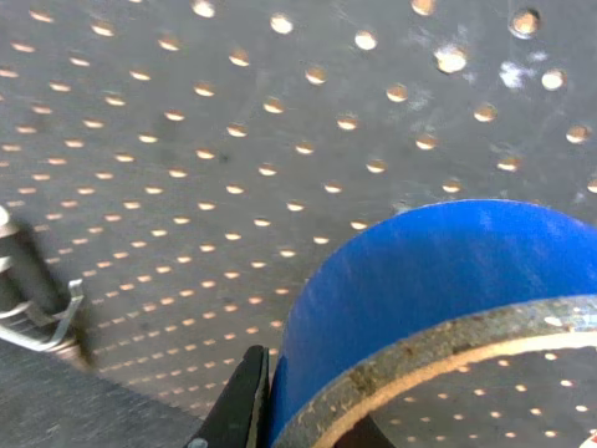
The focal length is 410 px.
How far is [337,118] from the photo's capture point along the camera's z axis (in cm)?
13.8

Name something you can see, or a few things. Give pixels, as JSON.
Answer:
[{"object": "blue tape roll", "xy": [475, 280]}]

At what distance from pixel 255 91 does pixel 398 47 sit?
0.05 metres

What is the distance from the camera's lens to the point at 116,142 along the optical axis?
169 mm

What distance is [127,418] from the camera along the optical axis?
0.30 metres

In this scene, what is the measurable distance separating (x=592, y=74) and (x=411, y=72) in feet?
0.15

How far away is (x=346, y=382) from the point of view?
60 millimetres

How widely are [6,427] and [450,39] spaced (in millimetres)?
371

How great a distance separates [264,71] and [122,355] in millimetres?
241

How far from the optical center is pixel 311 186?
154mm

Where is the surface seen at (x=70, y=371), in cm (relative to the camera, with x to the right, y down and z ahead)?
(-18.6, 12.0, 32.3)

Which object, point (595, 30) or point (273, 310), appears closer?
point (595, 30)

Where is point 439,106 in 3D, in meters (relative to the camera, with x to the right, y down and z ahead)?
(0.043, -0.036, 0.126)

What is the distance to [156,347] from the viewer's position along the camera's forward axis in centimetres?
26.5

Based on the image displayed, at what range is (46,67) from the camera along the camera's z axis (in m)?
0.16

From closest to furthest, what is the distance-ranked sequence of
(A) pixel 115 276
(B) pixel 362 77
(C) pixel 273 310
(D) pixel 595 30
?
(D) pixel 595 30 → (B) pixel 362 77 → (C) pixel 273 310 → (A) pixel 115 276

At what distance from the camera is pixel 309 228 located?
0.543 ft

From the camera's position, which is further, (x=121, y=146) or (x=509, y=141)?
(x=121, y=146)
